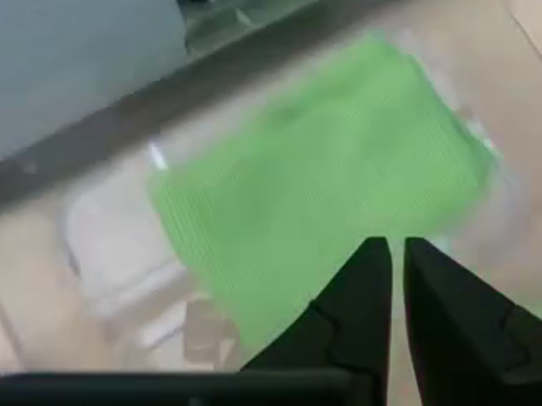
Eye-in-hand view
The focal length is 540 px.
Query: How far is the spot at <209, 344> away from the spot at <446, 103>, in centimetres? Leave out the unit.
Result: 18.3
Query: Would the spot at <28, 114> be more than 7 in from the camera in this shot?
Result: yes
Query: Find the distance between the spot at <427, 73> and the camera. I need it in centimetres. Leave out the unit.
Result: 29.9
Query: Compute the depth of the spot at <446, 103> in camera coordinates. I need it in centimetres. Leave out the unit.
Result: 29.5
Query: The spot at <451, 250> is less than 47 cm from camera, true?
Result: yes
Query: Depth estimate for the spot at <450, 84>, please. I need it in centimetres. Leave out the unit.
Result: 29.8
